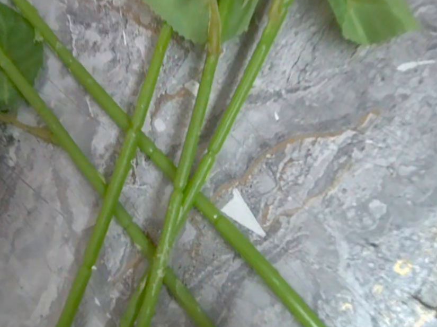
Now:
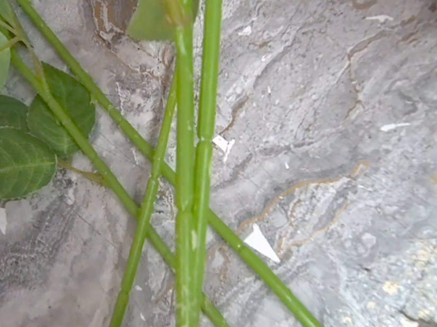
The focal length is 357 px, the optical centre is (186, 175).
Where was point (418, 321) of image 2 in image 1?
[436, 310]
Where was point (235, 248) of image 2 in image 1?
[210, 219]
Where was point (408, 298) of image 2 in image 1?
[425, 281]
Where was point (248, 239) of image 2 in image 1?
[226, 208]
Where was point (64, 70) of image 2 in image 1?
[3, 1]
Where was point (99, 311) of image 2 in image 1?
[45, 294]
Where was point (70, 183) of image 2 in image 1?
[11, 141]
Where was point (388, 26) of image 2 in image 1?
out of view
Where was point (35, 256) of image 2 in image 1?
out of view
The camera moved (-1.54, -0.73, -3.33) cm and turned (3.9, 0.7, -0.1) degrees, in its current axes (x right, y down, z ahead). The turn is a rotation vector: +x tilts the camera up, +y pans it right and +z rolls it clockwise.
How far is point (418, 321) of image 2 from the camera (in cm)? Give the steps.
Same point in image 1: (436, 310)
Lens distortion: small, but non-square pixels can throw off triangulation
Depth by eye ≈ 15.4 cm
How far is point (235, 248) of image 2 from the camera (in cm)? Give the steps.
Same point in image 1: (210, 219)
Lens distortion: small
Corrected for the turn = (210, 219) rotated by (-3.9, -0.7, 0.1) degrees = (206, 244)
Disparity in x = 206 − 235 = -29 px
Pixels from centre = 206 − 186 = 20 px
Depth = (focal length × move right − pixels from centre × move ahead) / disparity = (357 × (-1.54) − 20 × (-3.33)) / (-29) = (-549.78 − (-66.6)) / (-29) = -483.18 / (-29) = 16.7 cm
